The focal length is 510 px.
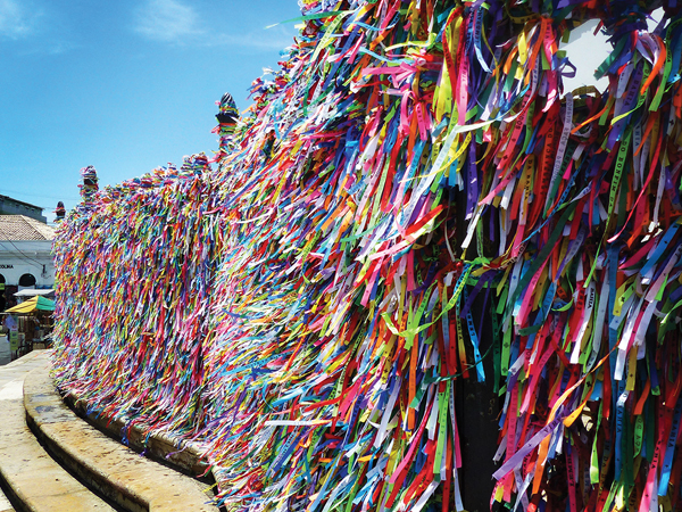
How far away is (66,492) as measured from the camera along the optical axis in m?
4.07

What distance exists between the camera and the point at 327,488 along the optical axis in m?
1.54

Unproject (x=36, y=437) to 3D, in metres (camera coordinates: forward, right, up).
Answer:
(5.79, -3.43, -2.05)

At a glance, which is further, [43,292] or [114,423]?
[43,292]

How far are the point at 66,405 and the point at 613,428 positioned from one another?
686 cm

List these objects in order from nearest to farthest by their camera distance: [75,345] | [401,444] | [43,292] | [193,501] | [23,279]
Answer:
[401,444] → [193,501] → [75,345] → [43,292] → [23,279]

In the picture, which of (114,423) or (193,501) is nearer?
(193,501)

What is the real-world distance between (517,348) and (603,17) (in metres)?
0.67

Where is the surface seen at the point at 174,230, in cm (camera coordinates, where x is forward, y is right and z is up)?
(443, -144, 22)

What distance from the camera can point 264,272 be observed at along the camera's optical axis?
2383 millimetres

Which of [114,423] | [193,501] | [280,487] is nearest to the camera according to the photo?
[280,487]

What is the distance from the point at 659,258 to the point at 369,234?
0.67 metres

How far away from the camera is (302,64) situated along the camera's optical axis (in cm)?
195

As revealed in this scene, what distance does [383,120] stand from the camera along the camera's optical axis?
142cm

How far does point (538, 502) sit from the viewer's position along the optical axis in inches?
41.4

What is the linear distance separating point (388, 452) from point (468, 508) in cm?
22

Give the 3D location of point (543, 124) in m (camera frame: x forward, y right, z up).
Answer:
(1.01, 0.40, 0.26)

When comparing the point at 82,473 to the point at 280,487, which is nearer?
the point at 280,487

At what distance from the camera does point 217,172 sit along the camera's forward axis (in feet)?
12.8

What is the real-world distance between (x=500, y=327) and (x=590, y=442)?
29 cm

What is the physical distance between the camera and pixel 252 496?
2.09 meters

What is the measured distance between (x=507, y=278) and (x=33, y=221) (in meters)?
42.1

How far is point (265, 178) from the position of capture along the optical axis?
235cm
